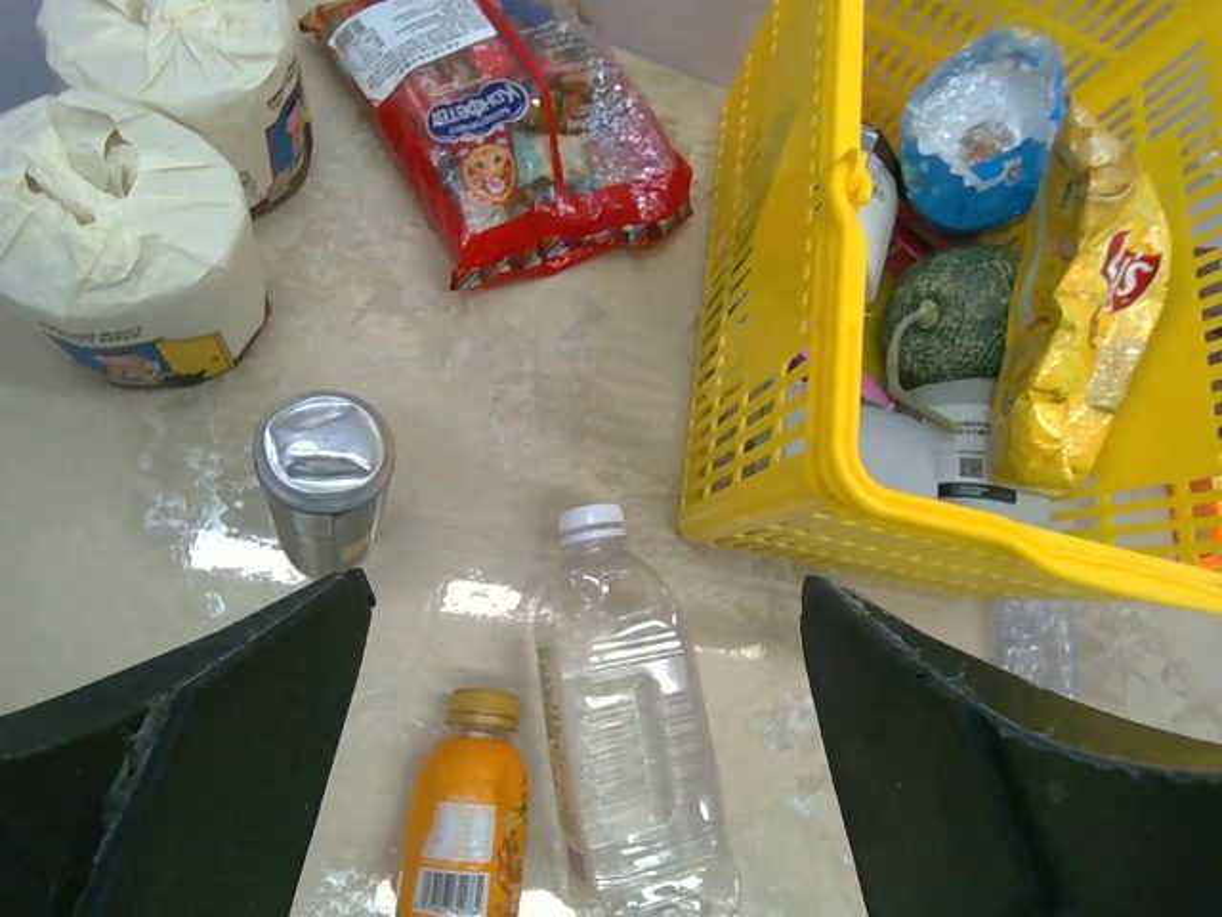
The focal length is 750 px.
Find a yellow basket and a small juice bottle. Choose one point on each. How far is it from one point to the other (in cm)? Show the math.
Yellow basket: pixel (1142, 62), depth ≈ 53.4 cm
Small juice bottle: pixel (464, 849), depth ≈ 36.7 cm
Offset across the image ≈ 66.4 cm
Depth offset = 53.4 - 36.7 = 16.7 cm
Total distance = √(offset across the image² + depth offset²) = √(66.4² + 16.7²) = 68.5 cm
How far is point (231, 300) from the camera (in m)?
0.387
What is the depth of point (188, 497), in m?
0.423
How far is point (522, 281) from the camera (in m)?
0.527
